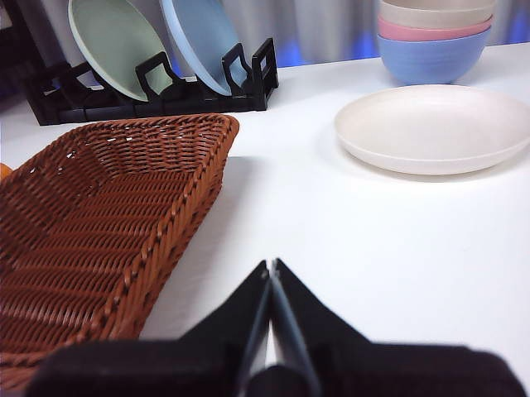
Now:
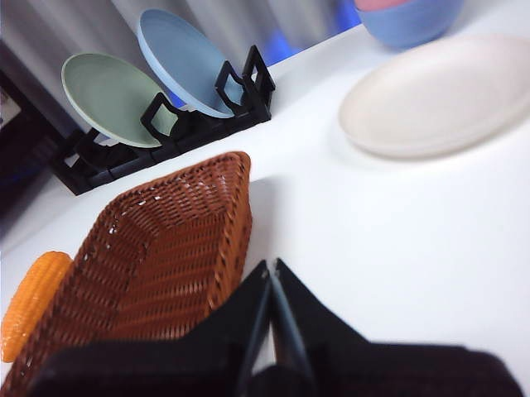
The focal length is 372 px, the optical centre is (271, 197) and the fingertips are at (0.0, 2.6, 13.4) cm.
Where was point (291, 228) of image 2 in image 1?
[259, 205]
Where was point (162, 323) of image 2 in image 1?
[93, 256]
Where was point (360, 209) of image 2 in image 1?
[335, 205]
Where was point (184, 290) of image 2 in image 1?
[124, 232]
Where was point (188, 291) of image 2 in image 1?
[127, 233]
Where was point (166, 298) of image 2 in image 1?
[103, 235]
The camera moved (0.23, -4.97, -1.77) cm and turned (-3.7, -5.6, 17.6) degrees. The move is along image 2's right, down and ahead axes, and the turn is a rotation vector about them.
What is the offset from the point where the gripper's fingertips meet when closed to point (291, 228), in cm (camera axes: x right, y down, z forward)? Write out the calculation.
Match in image 1: (259, 205)
Lens distortion: small
Corrected for the turn = (259, 205) rotated by (3.7, 5.6, -17.6) degrees = (294, 179)
Parallax in y = 179 - 228 = -49 px
Pixels from centre = 179 - 197 = -18 px
Depth = (focal length × move down - pixels from centre × move ahead) / parallax = (372 × (-4.97) - (-18) × (-1.77)) / (-49) = (-1848.84 - 31.86) / (-49) = -1880.7 / (-49) = 38.4 cm
Right of the camera = (x - centre x) × depth / focal length = (291 - 271) × 38.4 / 372 = 2.1 cm
Down from the camera = (y - centre y) × depth / focal length = (228 - 197) × 38.4 / 372 = 3.2 cm
Offset = (right, down, depth) - fingertips = (2.1, 3.2, 38.4) - (0.0, 2.6, 13.4) = (2.1, 0.6, 25.0) cm
Would closing now pinch that exact spot? no
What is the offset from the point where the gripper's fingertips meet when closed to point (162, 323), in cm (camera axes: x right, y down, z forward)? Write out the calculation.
Match in image 1: (93, 256)
Lens distortion: small
Corrected for the turn = (93, 256) rotated by (3.7, 5.6, -17.6) degrees = (158, 273)
Parallax in y = 273 - 323 = -50 px
Pixels from centre = 273 - 197 = 76 px
Depth = (focal length × move down - pixels from centre × move ahead) / parallax = (372 × (-4.97) - 76 × (-1.77)) / (-50) = (-1848.84 - (-134.52)) / (-50) = -1714.32 / (-50) = 34.3 cm
Right of the camera = (x - centre x) × depth / focal length = (162 - 271) × 34.3 / 372 = -10.1 cm
Down from the camera = (y - centre y) × depth / focal length = (323 - 197) × 34.3 / 372 = 11.6 cm
Offset = (right, down, depth) - fingertips = (-10.1, 11.6, 34.3) - (0.0, 2.6, 13.4) = (-10.1, 9.0, 20.9) cm
Would closing now pinch that exact spot? no
